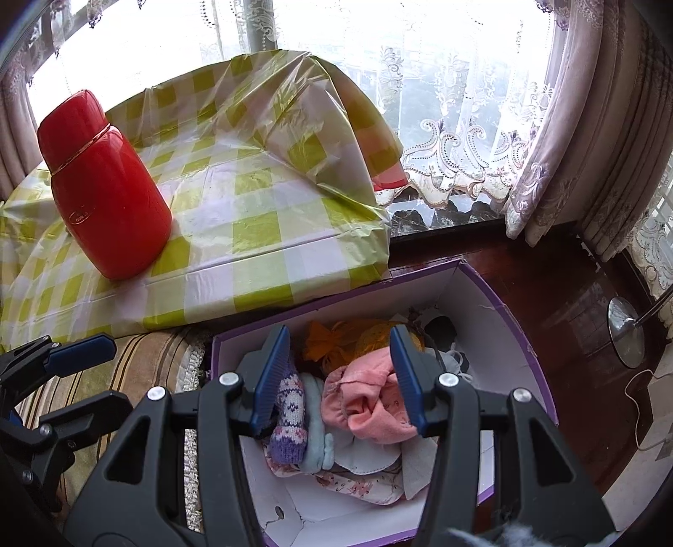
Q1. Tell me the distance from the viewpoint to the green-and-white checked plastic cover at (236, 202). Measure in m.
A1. 0.322m

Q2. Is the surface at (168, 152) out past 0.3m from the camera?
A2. yes

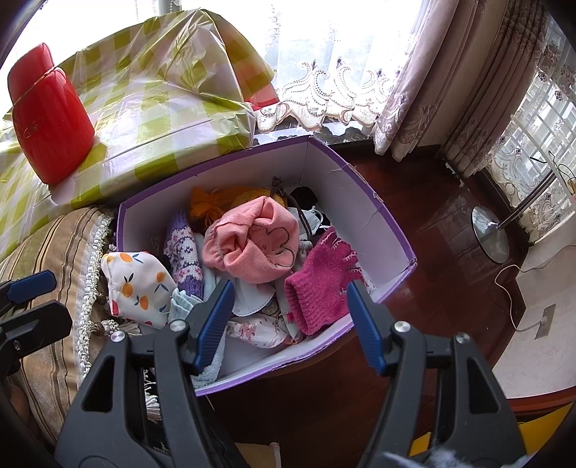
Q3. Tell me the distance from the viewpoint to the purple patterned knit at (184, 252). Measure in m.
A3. 0.240m

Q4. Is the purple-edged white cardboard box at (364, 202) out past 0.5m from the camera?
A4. no

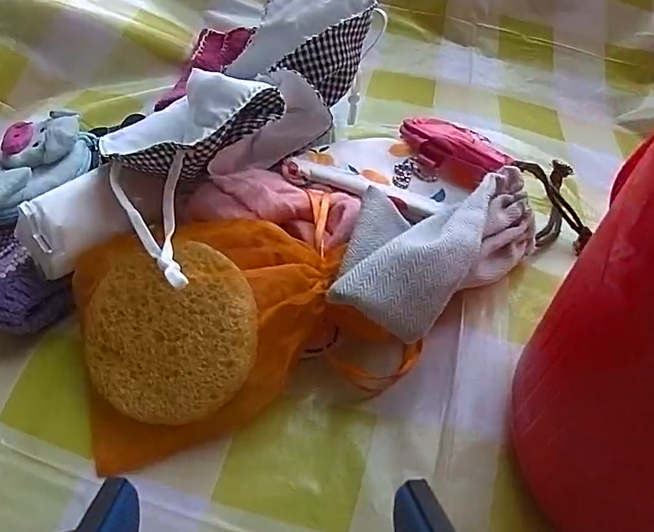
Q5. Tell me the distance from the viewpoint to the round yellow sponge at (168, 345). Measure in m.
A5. 0.203m

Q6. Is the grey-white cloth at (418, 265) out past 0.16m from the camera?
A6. yes

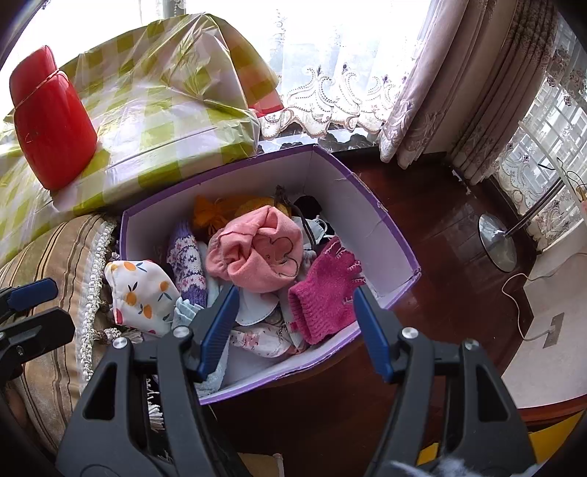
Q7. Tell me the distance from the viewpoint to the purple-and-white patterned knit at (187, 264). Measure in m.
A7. 0.241m

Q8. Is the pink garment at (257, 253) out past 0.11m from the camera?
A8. yes

